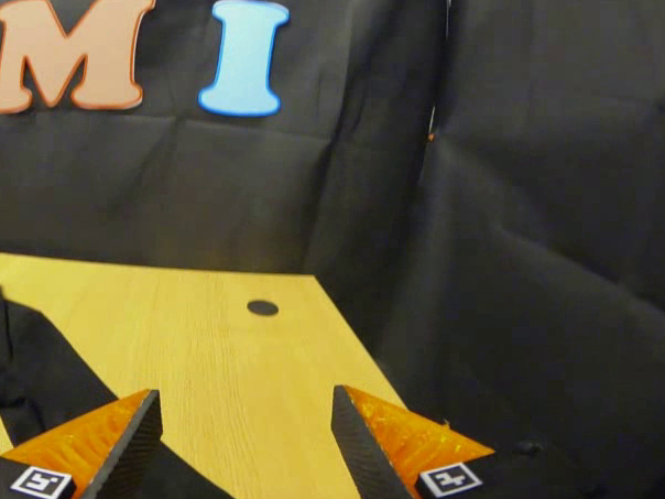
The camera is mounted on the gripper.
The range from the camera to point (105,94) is 546 millimetres.
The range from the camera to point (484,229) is 732 millimetres.
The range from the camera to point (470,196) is 764 millimetres.
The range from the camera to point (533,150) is 618 millimetres.
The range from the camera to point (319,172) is 760 millimetres.
